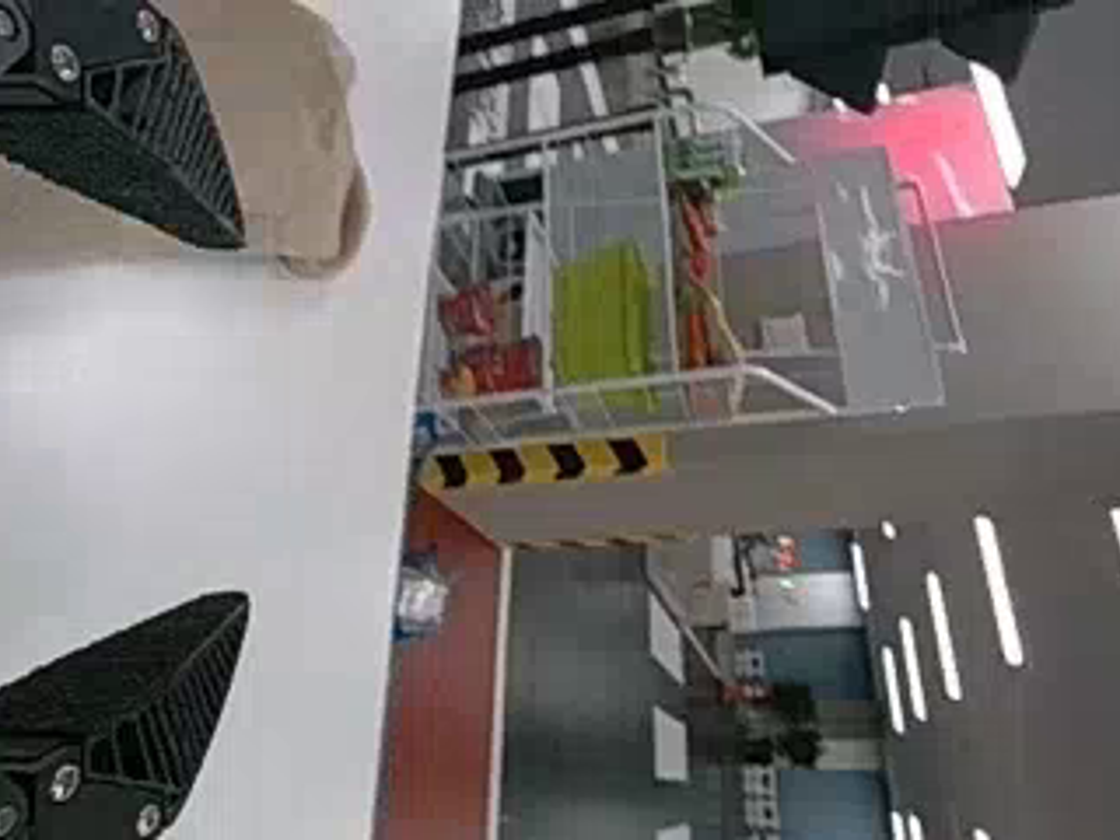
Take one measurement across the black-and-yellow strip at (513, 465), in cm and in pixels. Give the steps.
Actual span ≈ 77.7 cm
Edge pixels: (424, 472), (665, 454)
Span in the image = √((665 − 424)² + (472 − 454)²) = 242 px
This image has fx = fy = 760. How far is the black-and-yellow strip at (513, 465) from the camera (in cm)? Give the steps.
Depth = focal length × actual span ÷ span in the image = 760 × 77.7 ÷ 242 = 244.0 cm
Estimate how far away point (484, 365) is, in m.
1.760
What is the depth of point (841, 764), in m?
11.816
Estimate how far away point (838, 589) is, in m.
12.241
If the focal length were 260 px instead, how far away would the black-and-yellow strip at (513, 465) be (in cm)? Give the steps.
Depth = focal length × actual span ÷ span in the image = 260 × 77.7 ÷ 242 = 83.5 cm
